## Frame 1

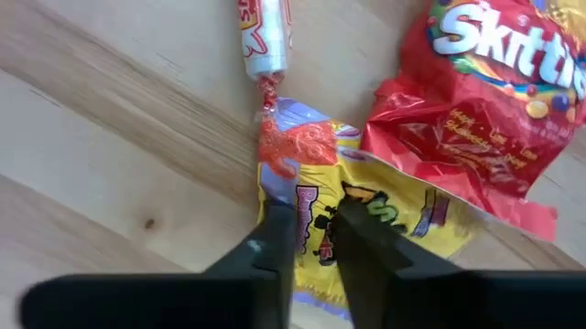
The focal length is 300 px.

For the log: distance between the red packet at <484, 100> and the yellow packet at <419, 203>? Close to 3.5 cm.
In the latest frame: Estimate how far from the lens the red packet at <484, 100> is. It's roughly 7.9 cm from the lens.
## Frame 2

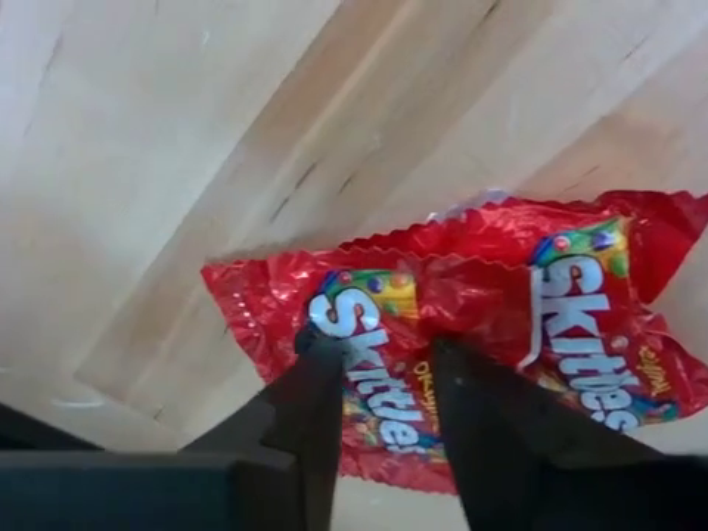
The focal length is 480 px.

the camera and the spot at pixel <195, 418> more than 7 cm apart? Yes
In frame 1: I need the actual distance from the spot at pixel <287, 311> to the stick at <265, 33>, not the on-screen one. Best guess: 7.7 cm.
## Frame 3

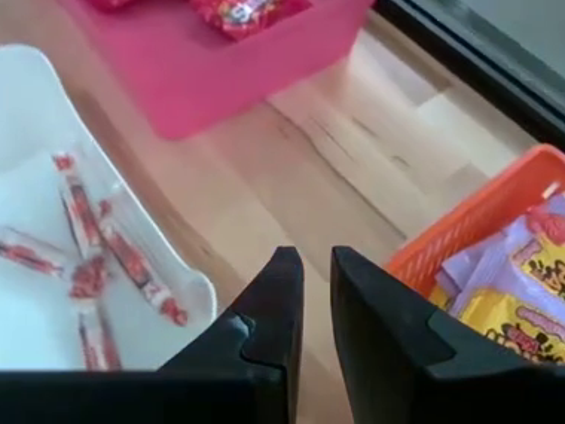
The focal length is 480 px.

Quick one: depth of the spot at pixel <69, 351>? I'd estimate 24.8 cm.
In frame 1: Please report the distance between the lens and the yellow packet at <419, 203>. It's 9.3 cm away.
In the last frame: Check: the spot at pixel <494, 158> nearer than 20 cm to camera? No
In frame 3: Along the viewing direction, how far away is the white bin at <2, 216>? It's about 28.4 cm away.
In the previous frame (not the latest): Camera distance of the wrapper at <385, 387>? It's 10.4 cm away.
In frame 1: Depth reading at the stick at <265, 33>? Roughly 8.3 cm.
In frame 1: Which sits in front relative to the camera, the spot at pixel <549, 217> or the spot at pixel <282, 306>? That's the spot at pixel <282, 306>.
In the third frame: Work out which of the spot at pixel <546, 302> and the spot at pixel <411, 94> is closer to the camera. I'd say the spot at pixel <546, 302>.
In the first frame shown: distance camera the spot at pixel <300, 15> 9.2 cm or so.
